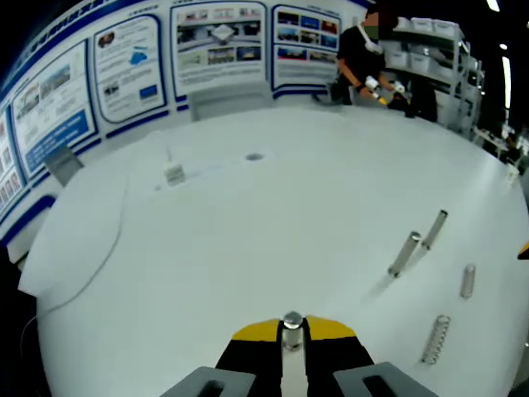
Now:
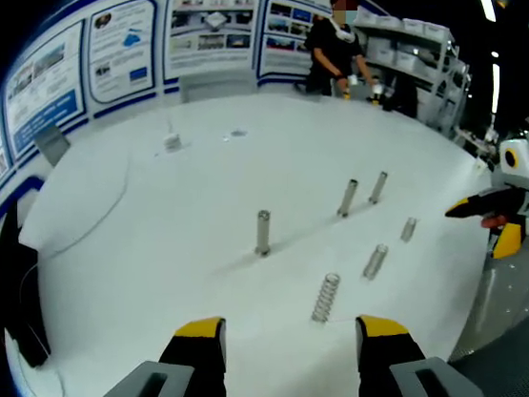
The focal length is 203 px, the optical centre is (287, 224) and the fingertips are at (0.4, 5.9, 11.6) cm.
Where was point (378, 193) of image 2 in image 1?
[434, 237]
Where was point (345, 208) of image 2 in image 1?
[399, 266]
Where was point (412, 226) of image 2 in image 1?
[471, 275]
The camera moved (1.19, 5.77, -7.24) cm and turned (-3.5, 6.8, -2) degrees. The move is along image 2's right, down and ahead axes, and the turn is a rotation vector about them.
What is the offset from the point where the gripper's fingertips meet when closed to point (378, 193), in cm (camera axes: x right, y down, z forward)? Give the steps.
Match in image 1: (434, 237)
Lens distortion: too large to triangulate
Depth ≈ 30.2 cm
Right of the camera ≈ 14.8 cm
Down from the camera ≈ -5.1 cm
From the fingertips = (right, down, depth) - fingertips = (14.8, -5.1, 30.2) - (0.4, 5.9, 11.6) = (14.4, -11.0, 18.6) cm
Would the fingertips close on that exact spot? no
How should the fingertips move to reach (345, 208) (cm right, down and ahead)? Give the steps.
Match in image 1: (399, 266)
Lens distortion: too large to triangulate
Depth ≈ 27.3 cm
Right of the camera ≈ 8.0 cm
Down from the camera ≈ -2.3 cm
From the fingertips = (right, down, depth) - fingertips = (8.0, -2.3, 27.3) - (0.4, 5.9, 11.6) = (7.6, -8.2, 15.7) cm
Would the fingertips close on that exact spot? no
